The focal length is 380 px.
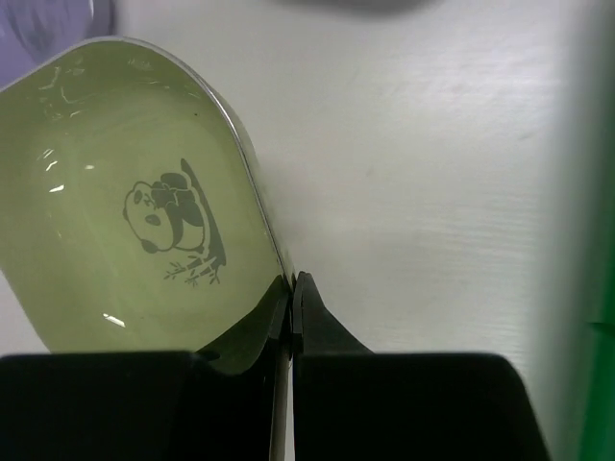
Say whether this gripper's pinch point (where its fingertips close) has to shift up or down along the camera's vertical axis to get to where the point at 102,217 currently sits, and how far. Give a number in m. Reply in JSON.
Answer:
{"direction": "up", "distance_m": 0.027}

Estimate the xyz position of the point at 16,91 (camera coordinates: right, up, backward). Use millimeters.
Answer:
(-122, 59, -156)

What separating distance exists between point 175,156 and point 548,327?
0.226 m

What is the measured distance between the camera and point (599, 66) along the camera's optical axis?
19.9 centimetres

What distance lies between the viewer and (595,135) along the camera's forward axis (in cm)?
20.3

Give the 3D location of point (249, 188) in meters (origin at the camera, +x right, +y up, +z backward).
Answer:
(-0.027, 0.020, -0.169)

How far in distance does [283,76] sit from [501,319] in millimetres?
203

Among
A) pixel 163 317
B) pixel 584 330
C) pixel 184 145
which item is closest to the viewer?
pixel 184 145

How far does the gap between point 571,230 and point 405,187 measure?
9.5cm

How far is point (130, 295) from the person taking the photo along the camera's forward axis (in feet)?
0.634

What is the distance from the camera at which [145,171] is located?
17.6 cm

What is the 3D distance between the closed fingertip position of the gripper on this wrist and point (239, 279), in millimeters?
40

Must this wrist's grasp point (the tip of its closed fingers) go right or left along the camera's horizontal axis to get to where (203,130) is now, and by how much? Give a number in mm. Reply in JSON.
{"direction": "left", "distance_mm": 41}

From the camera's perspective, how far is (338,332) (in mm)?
87

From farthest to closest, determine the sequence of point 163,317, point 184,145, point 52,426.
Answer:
point 163,317 → point 184,145 → point 52,426

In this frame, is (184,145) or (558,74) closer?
(184,145)

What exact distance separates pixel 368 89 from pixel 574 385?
21.4 centimetres

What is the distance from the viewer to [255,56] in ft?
0.810

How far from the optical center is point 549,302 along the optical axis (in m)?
0.219

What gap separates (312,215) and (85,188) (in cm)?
13.0

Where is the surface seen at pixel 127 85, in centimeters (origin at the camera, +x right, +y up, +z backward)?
(-7.9, 6.4, -16.3)

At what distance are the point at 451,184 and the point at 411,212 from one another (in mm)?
28

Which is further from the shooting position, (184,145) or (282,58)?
(282,58)

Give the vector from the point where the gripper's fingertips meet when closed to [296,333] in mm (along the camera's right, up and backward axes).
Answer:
(2, -4, 61)

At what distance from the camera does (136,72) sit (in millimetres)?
159

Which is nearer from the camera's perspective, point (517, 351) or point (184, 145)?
point (184, 145)

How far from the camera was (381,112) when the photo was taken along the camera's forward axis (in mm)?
231
